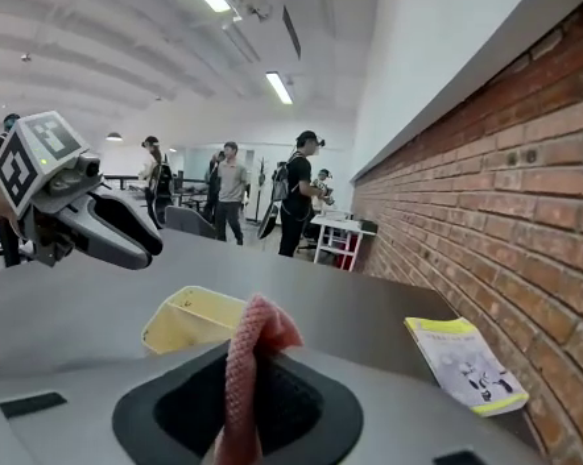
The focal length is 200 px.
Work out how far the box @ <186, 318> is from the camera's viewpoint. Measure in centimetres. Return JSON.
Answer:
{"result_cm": 20.1}
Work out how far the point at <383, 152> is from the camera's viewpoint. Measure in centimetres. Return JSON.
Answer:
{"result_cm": 162.8}
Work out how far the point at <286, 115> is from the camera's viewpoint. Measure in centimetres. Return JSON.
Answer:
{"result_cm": 497.0}
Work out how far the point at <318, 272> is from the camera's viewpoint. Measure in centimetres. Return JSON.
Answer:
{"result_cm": 70.2}
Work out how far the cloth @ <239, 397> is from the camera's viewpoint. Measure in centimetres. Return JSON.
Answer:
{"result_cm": 7.0}
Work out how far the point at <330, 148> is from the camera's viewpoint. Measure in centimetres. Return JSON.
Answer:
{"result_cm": 507.2}
